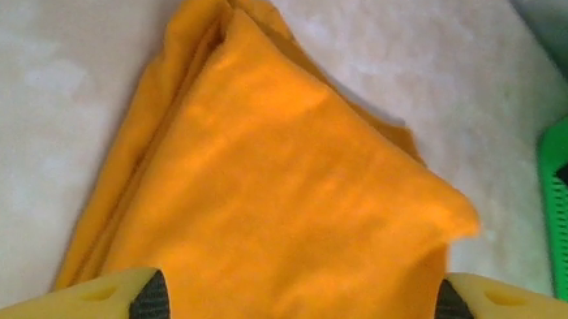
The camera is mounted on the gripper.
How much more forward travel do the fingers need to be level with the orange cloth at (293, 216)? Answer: 124 millimeters ahead.
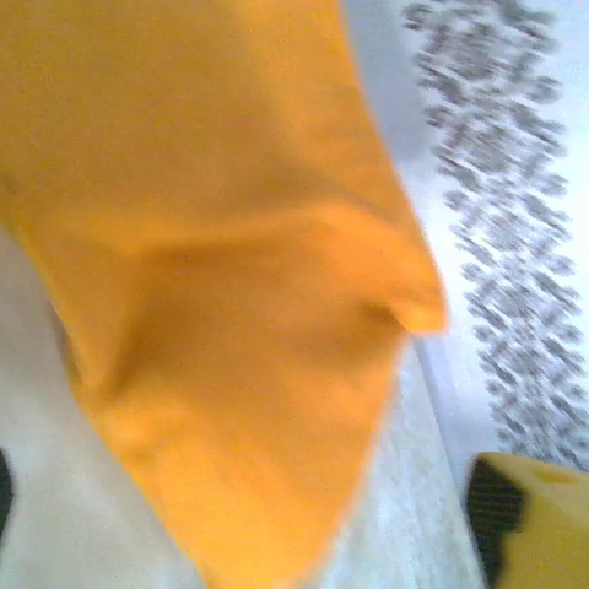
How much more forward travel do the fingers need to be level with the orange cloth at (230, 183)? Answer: 94 millimeters ahead.
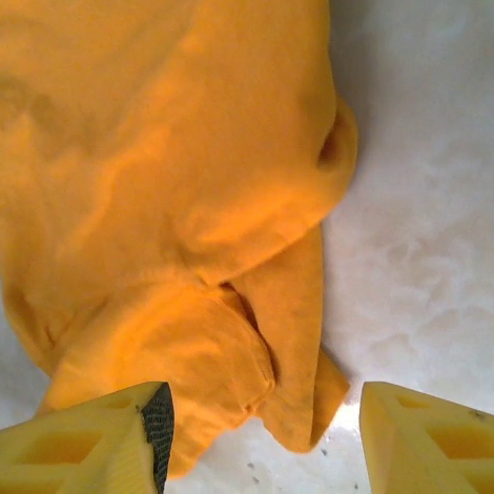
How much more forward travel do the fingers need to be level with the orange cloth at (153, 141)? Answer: 147 millimeters ahead.
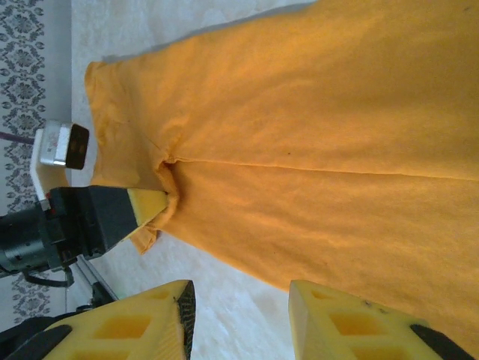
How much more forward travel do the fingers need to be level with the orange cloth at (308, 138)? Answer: 119 millimeters ahead.
